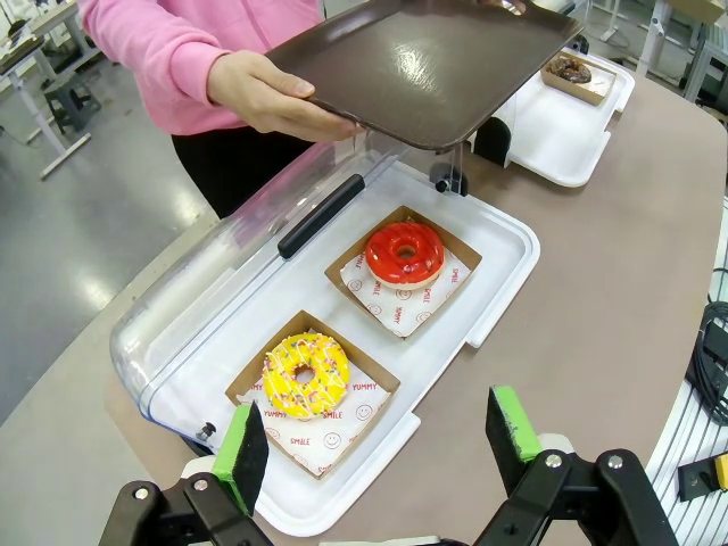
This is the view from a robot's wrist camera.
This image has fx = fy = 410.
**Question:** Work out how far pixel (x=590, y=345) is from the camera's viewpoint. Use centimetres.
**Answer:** I'd say 43.8 cm.

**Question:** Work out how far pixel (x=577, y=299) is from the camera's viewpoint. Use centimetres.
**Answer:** I'd say 47.1 cm.

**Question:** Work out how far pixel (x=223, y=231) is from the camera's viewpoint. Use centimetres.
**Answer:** I'd say 35.1 cm.

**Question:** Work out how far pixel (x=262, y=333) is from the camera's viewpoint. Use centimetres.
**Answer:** I'd say 48.4 cm.

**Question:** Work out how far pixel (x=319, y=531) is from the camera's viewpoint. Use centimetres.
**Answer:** I'd say 34.9 cm.

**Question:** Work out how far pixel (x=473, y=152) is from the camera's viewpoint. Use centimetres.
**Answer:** I'd say 61.6 cm.

